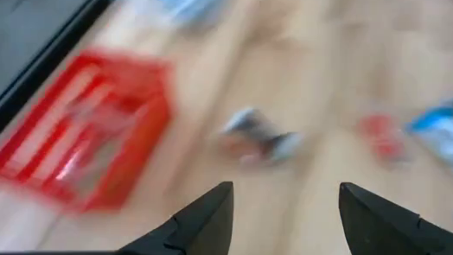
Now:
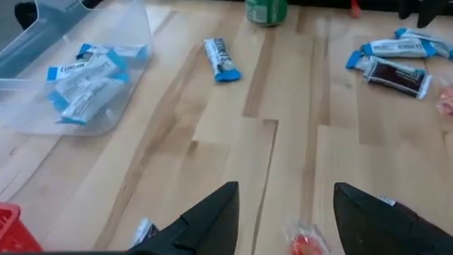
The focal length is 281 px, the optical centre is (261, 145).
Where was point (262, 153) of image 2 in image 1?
[344, 52]
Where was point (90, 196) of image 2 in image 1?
[203, 75]
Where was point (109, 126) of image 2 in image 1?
[213, 23]
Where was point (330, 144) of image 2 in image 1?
[408, 49]
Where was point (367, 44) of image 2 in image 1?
out of view
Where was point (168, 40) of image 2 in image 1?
out of view
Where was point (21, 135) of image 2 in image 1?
[146, 27]
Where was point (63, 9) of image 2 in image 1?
out of view
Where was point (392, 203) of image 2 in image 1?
out of view
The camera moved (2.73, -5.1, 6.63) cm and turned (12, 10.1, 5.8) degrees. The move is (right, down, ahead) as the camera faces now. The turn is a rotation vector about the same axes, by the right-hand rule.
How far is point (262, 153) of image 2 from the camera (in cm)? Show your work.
Same point in image 1: (344, 52)
Lens distortion: small
With the camera's turn undone = (344, 52) rotated by (-12, -10.1, -5.8) degrees = (284, 111)
Disparity in y = 111 - 153 = -42 px
Pixels from centre = 111 - 145 = -34 px
Depth = (focal length * move down - pixels from centre * move ahead) / disparity = (281 * (-5.1) - (-34) * 6.63) / (-42) = (-1433.1 - (-225.42)) / (-42) = -1207.68 / (-42) = 28.8 cm
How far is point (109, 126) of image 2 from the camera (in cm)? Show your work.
Same point in image 1: (213, 23)
Lens distortion: small
With the camera's turn undone = (213, 23) rotated by (-12, -10.1, -5.8) degrees = (156, 92)
Disparity in x = 156 - 109 = 47 px
Pixels from centre = 156 - 261 = -105 px
Depth = (focal length * move right - pixels from centre * move ahead) / disparity = (281 * 2.73 - (-105) * 6.63) / 47 = (767.13 - (-696.15)) / 47 = 1463.28 / 47 = 31.1 cm
